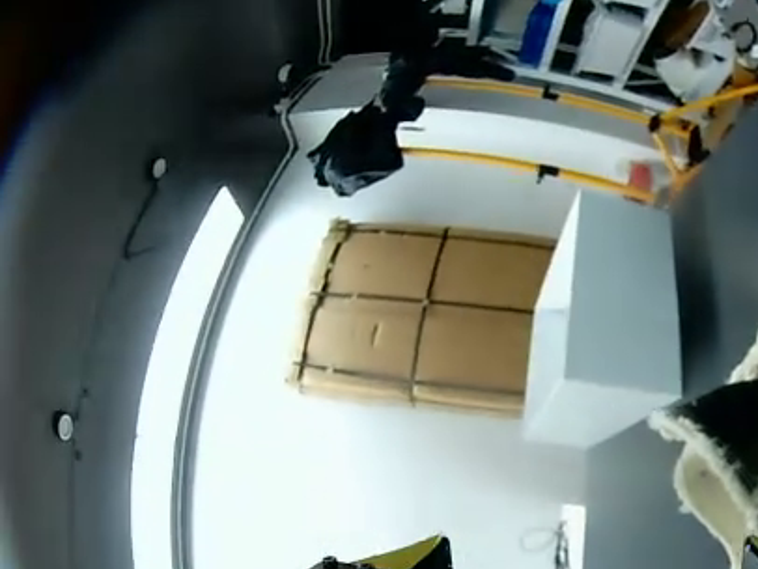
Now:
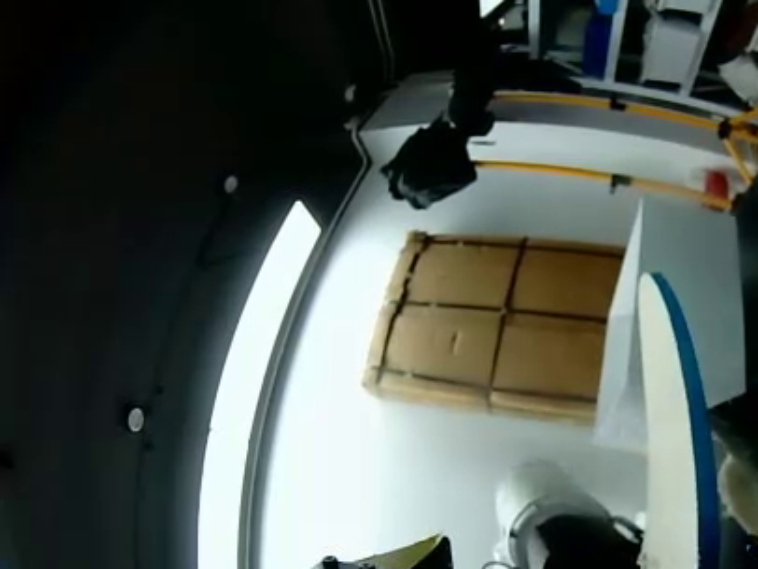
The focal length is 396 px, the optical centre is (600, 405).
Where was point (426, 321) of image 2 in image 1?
[347, 313]
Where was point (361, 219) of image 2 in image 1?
[284, 206]
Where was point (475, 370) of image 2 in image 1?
[396, 363]
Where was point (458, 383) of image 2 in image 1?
[379, 377]
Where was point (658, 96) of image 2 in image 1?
[591, 87]
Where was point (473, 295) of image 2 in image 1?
[394, 286]
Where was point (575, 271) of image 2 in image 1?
[497, 262]
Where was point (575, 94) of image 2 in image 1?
[509, 82]
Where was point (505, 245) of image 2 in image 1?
[427, 234]
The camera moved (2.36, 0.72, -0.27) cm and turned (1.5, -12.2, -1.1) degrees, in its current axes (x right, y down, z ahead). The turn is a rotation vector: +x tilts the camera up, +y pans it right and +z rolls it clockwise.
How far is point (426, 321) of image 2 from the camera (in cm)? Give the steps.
Same point in image 1: (347, 313)
Lens distortion: too large to triangulate
Depth by eye ≈ 156.2 cm
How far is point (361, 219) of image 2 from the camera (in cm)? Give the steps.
Same point in image 1: (284, 206)
Lens distortion: too large to triangulate
Depth by eye ≈ 181.8 cm
